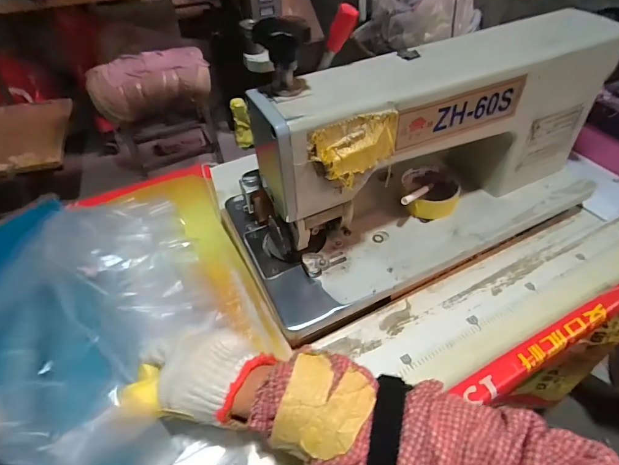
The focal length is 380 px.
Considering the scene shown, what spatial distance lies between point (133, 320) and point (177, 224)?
0.507ft

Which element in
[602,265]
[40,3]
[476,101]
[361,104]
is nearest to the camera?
[361,104]

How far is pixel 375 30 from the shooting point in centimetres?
134.5

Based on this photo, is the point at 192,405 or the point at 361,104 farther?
the point at 361,104

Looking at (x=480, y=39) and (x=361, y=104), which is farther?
(x=480, y=39)

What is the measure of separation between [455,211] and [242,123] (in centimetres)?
30.6

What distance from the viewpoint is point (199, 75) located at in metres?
1.471

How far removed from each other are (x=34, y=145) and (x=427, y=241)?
1.710 m

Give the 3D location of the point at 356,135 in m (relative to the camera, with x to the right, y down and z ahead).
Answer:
(0.042, -0.087, 0.334)

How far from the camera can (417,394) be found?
27.3cm

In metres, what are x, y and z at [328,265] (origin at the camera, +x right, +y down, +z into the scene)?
(0.024, 0.039, 0.458)

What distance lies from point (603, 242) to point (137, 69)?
5.245 feet

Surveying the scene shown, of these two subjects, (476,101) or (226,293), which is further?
(226,293)

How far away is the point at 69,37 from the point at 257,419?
2016 mm

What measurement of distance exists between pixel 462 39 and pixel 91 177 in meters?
2.029

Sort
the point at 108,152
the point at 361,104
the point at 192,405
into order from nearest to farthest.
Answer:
the point at 192,405 → the point at 361,104 → the point at 108,152

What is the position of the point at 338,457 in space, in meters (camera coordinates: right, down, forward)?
(0.020, 0.151, 0.259)

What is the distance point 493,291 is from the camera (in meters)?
0.486

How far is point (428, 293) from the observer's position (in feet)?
1.605

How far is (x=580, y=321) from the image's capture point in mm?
450

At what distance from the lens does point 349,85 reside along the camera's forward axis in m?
0.353

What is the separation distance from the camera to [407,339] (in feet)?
1.455

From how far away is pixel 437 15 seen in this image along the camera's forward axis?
118.5cm
